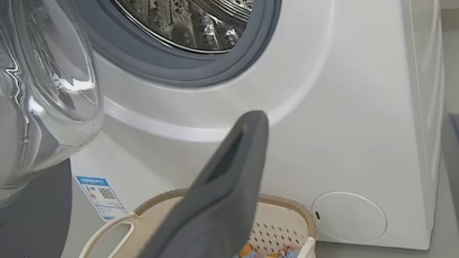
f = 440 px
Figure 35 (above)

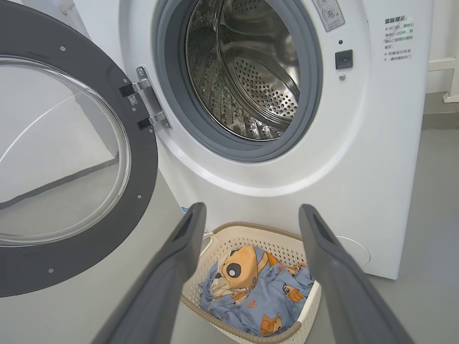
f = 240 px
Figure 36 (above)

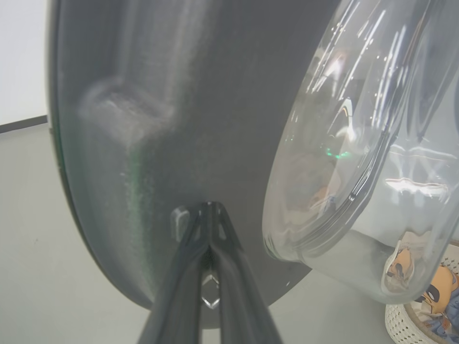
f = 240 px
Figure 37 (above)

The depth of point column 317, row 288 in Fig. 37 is 568 millimetres.
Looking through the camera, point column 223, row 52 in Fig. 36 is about 690 millimetres away.
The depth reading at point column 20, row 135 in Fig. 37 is 1039 millimetres.
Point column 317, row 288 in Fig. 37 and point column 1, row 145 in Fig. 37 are 1337 millimetres apart.
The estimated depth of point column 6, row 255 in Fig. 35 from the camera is 403 millimetres.
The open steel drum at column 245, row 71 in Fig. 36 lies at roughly 712 millimetres from the camera.
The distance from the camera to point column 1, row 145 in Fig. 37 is 968 millimetres.
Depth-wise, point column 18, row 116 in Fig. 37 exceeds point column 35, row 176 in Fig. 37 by 188 millimetres.
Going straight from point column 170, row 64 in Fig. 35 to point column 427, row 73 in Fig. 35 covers 349 millimetres.
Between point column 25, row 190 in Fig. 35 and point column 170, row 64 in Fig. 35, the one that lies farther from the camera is point column 170, row 64 in Fig. 35.
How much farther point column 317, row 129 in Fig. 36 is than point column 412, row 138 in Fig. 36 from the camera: 86 millimetres.
